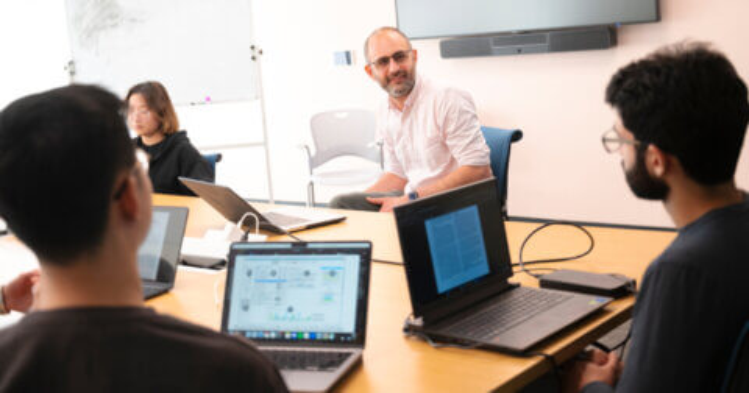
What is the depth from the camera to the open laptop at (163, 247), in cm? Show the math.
Edges: (169, 206), (150, 298)
Actual size parallel to the image plane: about 26.0 cm
Size in the image = sqrt((169 - 150)^2 + (298 - 206)^2) = 94 px
Focal length: about 830 px
Depth = focal length * actual size / size in the image = 830 * 26.0 / 94 = 229.6 cm
